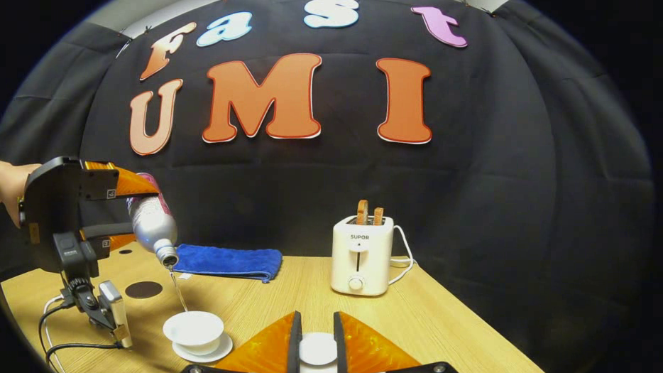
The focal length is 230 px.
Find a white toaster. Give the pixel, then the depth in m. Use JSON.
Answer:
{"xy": [360, 255], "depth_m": 0.415}

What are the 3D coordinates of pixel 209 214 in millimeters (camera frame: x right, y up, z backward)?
(-393, -94, -646)

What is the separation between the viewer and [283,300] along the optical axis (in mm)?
399

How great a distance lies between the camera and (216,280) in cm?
45.7

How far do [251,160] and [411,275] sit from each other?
56.7cm

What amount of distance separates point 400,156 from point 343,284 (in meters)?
0.400

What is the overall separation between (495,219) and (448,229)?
0.497 feet

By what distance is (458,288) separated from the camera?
564mm

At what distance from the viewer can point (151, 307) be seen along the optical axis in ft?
0.878

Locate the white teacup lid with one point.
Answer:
(318, 361)

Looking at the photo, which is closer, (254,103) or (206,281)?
(206,281)

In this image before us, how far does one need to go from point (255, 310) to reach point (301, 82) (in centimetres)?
64.8

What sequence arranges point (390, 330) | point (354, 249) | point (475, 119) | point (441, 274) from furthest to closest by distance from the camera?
1. point (441, 274)
2. point (475, 119)
3. point (354, 249)
4. point (390, 330)

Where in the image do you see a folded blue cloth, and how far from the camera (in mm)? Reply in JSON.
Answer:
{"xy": [226, 263], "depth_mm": 543}

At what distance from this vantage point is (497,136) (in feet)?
1.679

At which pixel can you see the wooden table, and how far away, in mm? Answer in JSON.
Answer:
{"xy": [447, 330], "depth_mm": 257}

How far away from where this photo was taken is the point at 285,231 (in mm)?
648

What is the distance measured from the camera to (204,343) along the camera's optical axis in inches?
6.53

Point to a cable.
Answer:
[84, 345]

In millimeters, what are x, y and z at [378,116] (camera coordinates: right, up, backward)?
(130, 217, -584)

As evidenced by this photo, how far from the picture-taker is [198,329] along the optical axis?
7.52 inches

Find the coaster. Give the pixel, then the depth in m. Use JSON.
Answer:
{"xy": [143, 290], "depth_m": 0.324}
